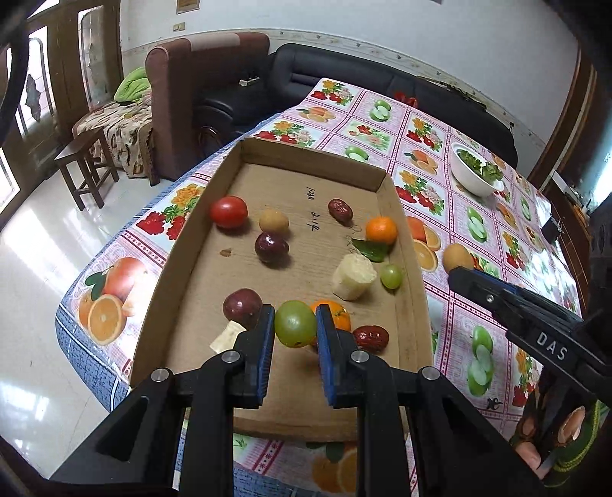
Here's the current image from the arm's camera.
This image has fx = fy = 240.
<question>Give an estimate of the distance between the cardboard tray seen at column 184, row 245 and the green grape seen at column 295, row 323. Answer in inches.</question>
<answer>~4.8 in</answer>
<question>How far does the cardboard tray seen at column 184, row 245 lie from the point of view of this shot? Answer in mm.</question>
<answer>Maybe 181 mm.</answer>
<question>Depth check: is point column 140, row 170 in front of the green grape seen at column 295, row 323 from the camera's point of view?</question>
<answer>No.</answer>
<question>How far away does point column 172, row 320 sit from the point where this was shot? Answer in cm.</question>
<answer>Approximately 16.3 cm.</answer>
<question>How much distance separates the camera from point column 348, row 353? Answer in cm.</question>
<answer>Roughly 8.1 cm.</answer>
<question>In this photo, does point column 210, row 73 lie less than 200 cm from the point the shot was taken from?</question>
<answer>Yes.</answer>
